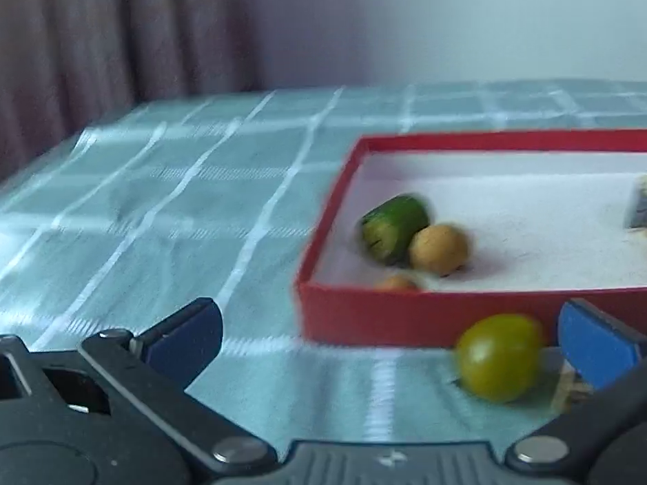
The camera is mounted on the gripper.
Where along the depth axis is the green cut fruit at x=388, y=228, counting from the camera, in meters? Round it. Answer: 0.27m
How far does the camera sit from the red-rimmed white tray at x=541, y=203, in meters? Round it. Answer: 0.33m
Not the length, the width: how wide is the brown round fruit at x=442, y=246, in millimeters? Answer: 31mm
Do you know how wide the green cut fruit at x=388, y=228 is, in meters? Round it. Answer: 0.04m
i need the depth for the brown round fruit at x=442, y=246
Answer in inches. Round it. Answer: 10in
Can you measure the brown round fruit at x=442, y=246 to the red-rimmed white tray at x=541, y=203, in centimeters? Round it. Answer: 10cm
